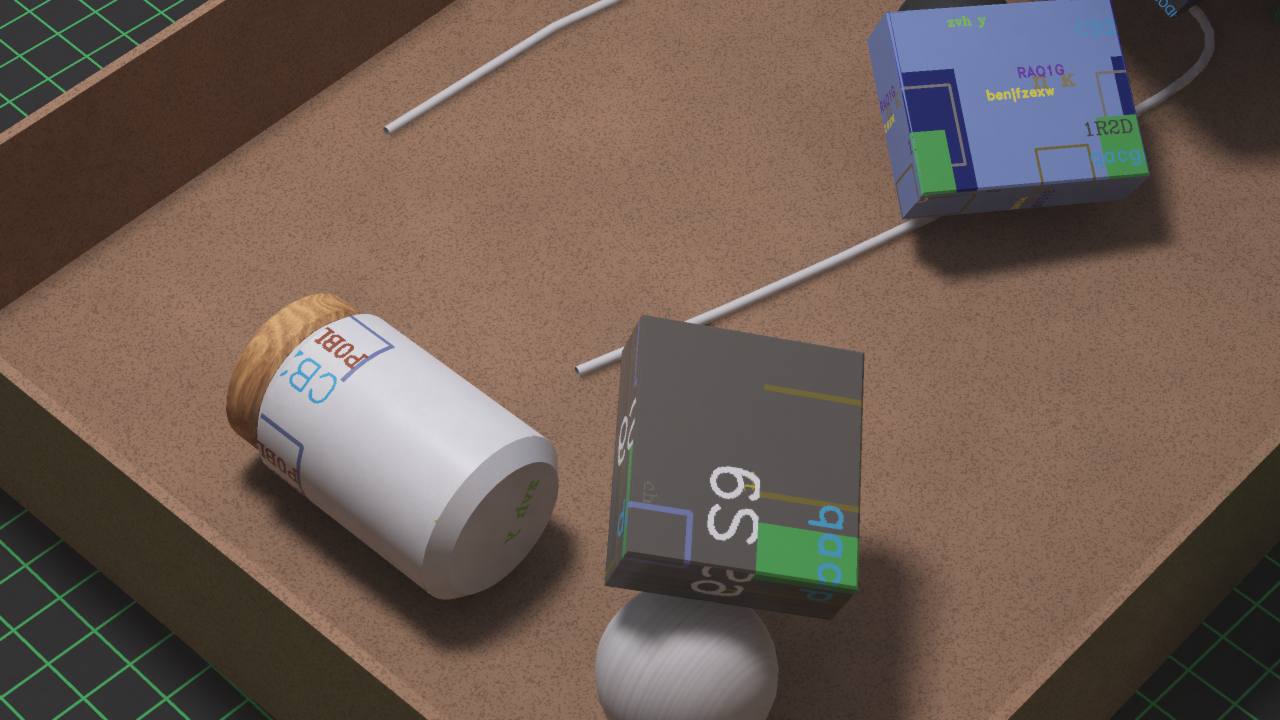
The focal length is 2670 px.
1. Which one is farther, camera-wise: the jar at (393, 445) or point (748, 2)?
point (748, 2)
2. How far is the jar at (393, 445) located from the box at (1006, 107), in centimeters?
about 26.7cm
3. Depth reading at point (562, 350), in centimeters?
about 95.1cm
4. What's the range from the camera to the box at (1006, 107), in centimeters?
about 96.0cm
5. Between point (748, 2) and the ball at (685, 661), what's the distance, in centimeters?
about 36.5cm
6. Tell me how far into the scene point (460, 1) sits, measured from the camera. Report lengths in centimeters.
about 107.5cm
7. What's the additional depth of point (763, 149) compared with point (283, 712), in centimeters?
about 17.9cm
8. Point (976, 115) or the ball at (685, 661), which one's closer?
the ball at (685, 661)
